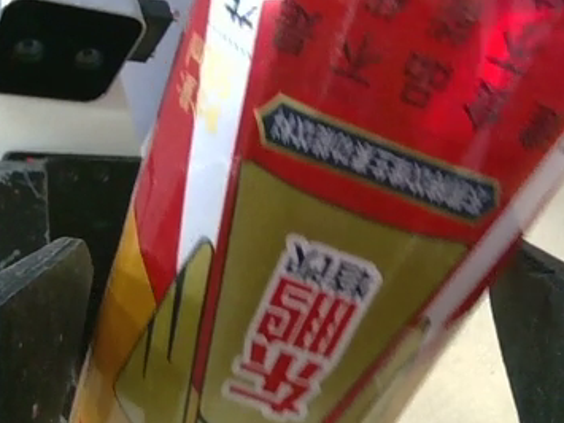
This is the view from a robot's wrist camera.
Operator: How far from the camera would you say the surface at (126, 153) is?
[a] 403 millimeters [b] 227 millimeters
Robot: [b]
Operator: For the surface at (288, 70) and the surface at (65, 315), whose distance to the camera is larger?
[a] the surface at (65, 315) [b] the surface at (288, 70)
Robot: [a]
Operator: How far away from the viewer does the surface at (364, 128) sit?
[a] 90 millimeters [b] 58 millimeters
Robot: [a]
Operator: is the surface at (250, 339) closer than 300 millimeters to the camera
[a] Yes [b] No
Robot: [a]
